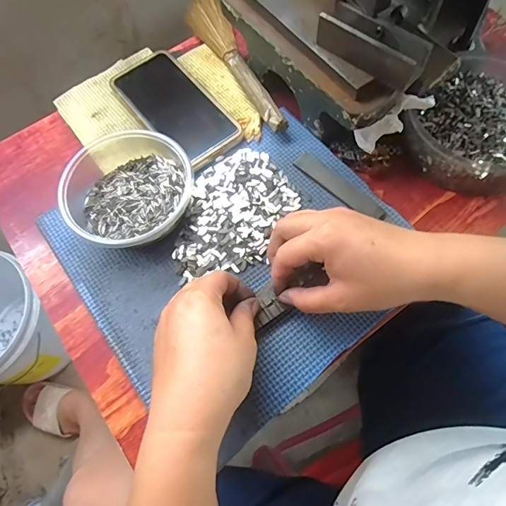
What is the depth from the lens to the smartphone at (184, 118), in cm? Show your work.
Edge pixels: (132, 66), (219, 155)
Actual span parallel to the image plane ≈ 13.2 cm
Span in pixels = √((219 − 132)² + (155 − 66)²) = 124 px
Focal length ≈ 390 px
Distance = focal length × actual span ÷ span in pixels = 390 × 13.2 ÷ 124 = 41.5 cm
